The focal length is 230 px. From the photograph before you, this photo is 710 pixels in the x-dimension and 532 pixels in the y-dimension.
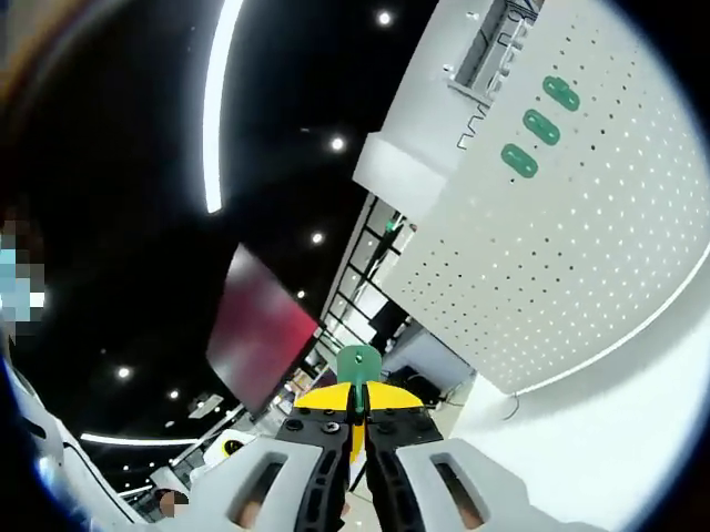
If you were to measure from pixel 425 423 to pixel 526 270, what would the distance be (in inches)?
10.68

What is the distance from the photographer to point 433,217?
29.9 centimetres

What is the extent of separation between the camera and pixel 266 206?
8.727 feet

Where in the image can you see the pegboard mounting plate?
[577,244]

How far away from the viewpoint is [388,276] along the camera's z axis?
0.412 meters

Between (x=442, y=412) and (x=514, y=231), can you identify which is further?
(x=442, y=412)

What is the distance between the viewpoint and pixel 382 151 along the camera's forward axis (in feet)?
8.196

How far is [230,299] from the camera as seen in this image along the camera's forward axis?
0.670 m

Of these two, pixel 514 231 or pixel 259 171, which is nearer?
pixel 514 231

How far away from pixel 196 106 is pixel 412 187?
2.364 metres

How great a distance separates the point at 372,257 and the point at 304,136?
2.634 metres

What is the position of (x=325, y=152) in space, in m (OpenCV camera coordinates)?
(-0.419, -1.543, 2.671)

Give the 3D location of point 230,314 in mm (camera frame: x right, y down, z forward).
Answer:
(-422, 133, 681)

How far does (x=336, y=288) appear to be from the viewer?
558.0 cm

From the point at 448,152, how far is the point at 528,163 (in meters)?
2.561

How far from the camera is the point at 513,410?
32.5cm

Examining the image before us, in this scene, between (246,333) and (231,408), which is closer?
(246,333)

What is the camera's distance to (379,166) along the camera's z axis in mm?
2625
